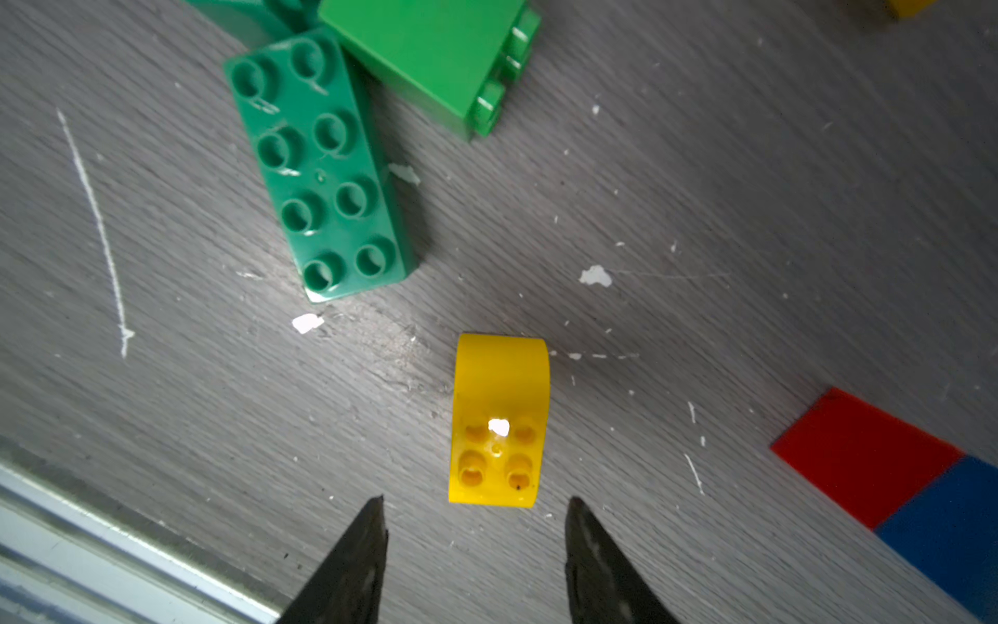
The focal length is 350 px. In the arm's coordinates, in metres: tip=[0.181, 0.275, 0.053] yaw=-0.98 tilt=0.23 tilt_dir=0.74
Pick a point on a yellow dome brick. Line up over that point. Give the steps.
Yellow dome brick: at (499, 421)
Where the gripper would land: (485, 464)
Gap right in the image: about 0.004 m
Gap up in the image: about 0.014 m
Image right, in the arm's axes = (cos(yaw), sin(yaw)) = (cos(-0.98), sin(-0.98)) = (0.557, -0.830)
Image up, in the arm's axes = (-sin(yaw), cos(yaw)) = (0.830, 0.557)
Move = gap right * image right + gap up * image up = 0.004 * (0.557, -0.830) + 0.014 * (0.830, 0.557) = (0.014, 0.004) m
Target = tip + move = (0.181, 0.275) + (0.014, 0.004) = (0.195, 0.279) m
Length of the move = sqrt(0.014^2 + 0.004^2) = 0.015 m
Already lined up (within 0.02 m)? 0.015 < 0.02, so yes
